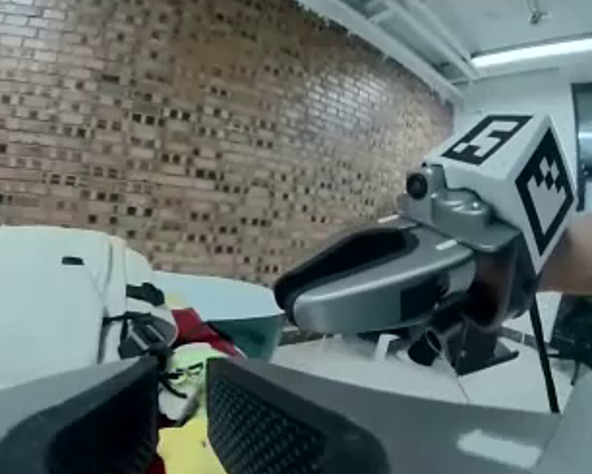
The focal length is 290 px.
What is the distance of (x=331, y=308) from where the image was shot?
15.3 cm

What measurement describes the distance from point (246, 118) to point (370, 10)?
5.181 ft

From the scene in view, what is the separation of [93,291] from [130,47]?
1.42 metres

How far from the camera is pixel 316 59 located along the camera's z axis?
190.3 cm

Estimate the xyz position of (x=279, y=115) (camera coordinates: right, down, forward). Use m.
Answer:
(-0.069, -0.747, 1.755)

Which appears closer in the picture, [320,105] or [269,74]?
[269,74]

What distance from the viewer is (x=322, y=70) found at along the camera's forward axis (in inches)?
76.75

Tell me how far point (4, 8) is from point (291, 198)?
1.93 metres

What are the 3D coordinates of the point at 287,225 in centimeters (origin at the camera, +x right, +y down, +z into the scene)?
(-5.3, -7.4, 192.1)

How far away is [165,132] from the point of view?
1302 millimetres

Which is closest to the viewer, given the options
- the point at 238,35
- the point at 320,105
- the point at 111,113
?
the point at 111,113

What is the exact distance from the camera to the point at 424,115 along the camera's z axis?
292.6 cm

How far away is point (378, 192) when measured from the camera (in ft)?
8.24

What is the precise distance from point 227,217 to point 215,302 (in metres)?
0.58

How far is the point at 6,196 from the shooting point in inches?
33.01

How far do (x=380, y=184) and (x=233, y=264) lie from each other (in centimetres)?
145.5

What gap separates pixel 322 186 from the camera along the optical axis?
2.07 m

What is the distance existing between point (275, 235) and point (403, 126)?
1.68 metres

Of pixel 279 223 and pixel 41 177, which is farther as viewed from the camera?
pixel 279 223

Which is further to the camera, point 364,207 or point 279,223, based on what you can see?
point 364,207

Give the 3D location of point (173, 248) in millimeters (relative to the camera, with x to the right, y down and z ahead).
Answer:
(-631, 68, 1436)

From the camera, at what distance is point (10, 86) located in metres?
0.76

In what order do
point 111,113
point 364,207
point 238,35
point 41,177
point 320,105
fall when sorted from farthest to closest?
point 364,207 → point 320,105 → point 238,35 → point 111,113 → point 41,177
